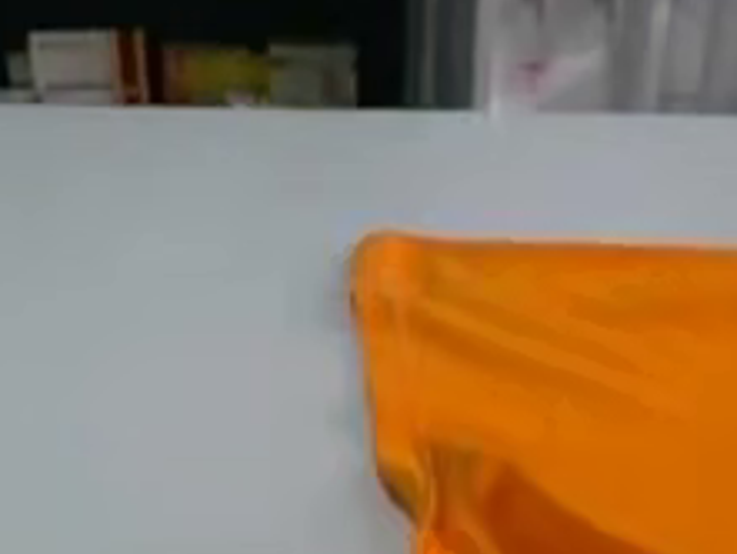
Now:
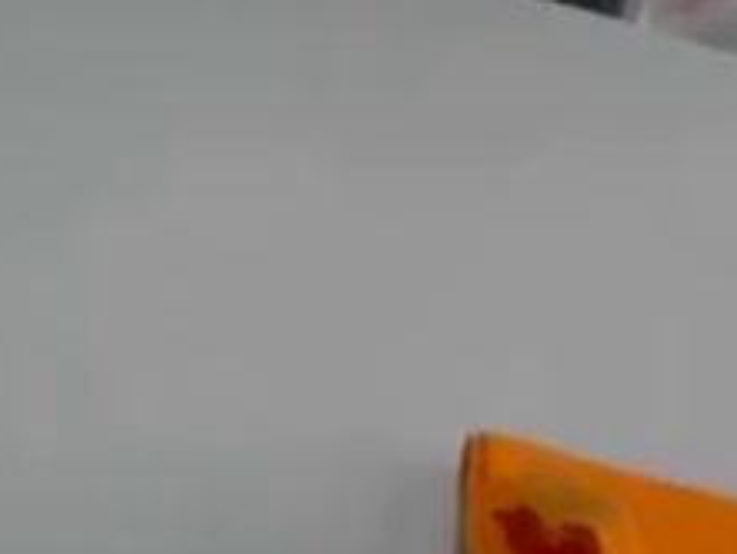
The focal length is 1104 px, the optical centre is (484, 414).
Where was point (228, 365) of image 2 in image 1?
[155, 455]
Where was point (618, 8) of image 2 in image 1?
[469, 100]
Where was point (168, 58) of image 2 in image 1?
[59, 238]
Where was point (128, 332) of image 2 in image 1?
[70, 450]
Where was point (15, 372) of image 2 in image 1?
out of view
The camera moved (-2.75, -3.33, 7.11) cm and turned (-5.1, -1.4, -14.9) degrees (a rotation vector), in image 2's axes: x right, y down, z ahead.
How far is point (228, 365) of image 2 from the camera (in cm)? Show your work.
Match in image 1: (155, 455)
Lens distortion: small
Corrected for the turn = (155, 455) rotated by (5.1, 1.4, 14.9) degrees = (196, 275)
Shift in y = 275 − 365 = -90 px
Pixels from centre = 275 − 414 = -139 px
Depth = (focal length × move down − pixels from centre × move ahead) ÷ shift = (1104 × (-3.33) − (-139) × 7.11) ÷ (-90) = (-3676.32 − (-988.29)) ÷ (-90) = -2688.03 ÷ (-90) = 29.9 cm
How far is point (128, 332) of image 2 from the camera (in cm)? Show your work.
Match in image 1: (70, 450)
Lens distortion: small
Corrected for the turn = (70, 450) rotated by (5.1, 1.4, 14.9) degrees = (115, 249)
Shift in y = 249 − 332 = -83 px
Pixels from centre = 249 − 414 = -165 px
Depth = (focal length × move down − pixels from centre × move ahead) ÷ shift = (1104 × (-3.33) − (-165) × 7.11) ÷ (-83) = (-3676.32 − (-1173.15)) ÷ (-83) = -2503.17 ÷ (-83) = 30.2 cm
